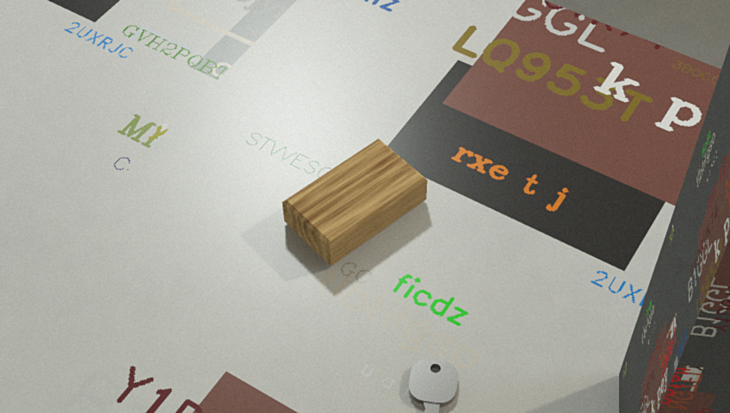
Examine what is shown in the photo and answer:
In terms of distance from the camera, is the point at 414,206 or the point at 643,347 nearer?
the point at 643,347

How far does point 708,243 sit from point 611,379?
14.5 centimetres

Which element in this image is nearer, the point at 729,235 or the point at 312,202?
the point at 729,235

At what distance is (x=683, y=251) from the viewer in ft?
1.055

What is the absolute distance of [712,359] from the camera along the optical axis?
1.011ft

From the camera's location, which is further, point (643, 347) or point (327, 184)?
point (327, 184)

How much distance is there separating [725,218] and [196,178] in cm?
27.0

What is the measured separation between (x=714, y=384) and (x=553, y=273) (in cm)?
14.1

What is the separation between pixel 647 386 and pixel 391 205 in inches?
5.59

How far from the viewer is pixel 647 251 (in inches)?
18.15

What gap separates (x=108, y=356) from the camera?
0.433m

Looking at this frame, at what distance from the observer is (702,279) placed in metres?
0.293

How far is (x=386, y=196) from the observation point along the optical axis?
460mm

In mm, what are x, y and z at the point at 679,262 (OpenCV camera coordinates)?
(93, 17, 326)

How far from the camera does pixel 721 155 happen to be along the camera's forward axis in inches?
11.22

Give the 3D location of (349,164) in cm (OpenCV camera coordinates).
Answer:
(-0.7, -1.8, 47.1)

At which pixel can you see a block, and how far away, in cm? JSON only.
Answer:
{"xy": [355, 201], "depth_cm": 45.9}

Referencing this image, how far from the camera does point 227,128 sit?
1.662 feet
